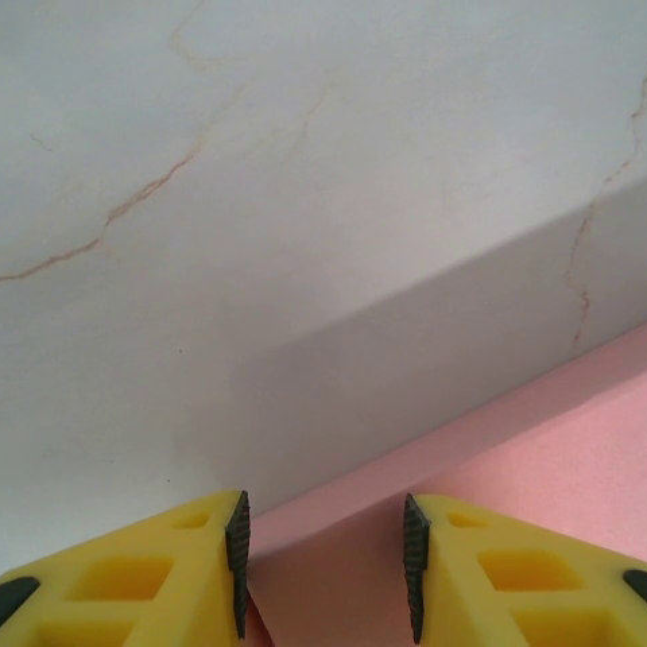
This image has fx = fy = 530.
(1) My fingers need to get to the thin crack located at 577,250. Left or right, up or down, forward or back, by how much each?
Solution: Right 6 cm; up 3 cm; forward 6 cm.
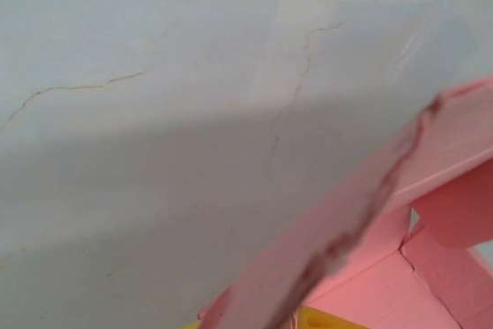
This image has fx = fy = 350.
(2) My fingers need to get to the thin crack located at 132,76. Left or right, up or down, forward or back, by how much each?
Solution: Left 10 cm; up 4 cm; forward 19 cm.
